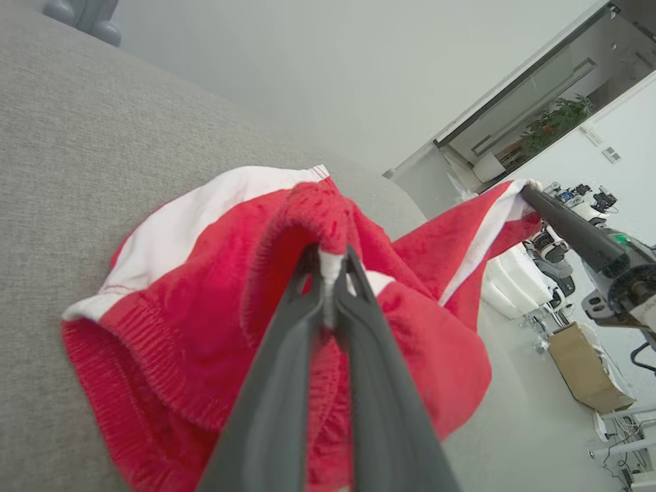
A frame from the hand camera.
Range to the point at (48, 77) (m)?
0.196 metres from the camera.
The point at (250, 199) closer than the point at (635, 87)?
Yes.
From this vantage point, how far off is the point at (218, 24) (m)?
That's 0.565 metres.
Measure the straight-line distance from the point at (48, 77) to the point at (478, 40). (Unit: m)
Straight line: 0.959 metres.
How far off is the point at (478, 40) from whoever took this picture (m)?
Around 0.844 metres.
